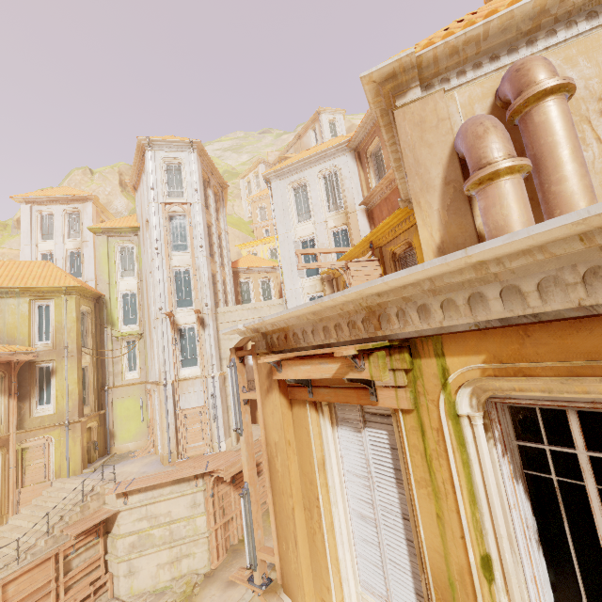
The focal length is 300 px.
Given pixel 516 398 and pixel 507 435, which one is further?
pixel 507 435

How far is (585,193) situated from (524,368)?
2722mm

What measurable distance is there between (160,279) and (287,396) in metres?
16.9

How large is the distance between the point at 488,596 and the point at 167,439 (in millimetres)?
18129

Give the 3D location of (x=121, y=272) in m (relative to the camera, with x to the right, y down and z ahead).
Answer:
(-14.33, -2.29, 24.08)

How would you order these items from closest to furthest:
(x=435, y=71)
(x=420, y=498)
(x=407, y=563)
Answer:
(x=420, y=498) → (x=407, y=563) → (x=435, y=71)

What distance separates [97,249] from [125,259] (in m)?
1.98

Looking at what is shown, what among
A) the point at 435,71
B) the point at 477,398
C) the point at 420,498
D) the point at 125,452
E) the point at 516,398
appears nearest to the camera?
the point at 516,398

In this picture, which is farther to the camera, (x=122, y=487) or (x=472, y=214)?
(x=122, y=487)

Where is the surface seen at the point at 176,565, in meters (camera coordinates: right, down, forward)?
(-6.18, 13.12, 14.91)

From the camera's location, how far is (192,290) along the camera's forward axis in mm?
19906

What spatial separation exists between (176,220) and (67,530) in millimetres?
17392

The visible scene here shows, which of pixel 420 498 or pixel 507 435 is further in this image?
pixel 420 498

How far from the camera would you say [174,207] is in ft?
67.3

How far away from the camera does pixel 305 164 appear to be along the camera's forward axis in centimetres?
2006

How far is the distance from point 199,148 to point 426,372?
77.3 feet

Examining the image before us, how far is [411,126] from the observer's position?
16.8ft

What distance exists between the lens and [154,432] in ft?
66.0

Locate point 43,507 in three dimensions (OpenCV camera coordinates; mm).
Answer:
(-13014, 10444, 15227)

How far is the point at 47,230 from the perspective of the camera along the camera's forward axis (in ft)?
92.5

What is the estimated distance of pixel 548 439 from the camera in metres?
2.59

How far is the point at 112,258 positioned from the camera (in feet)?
77.7

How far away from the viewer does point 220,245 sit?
2517 cm
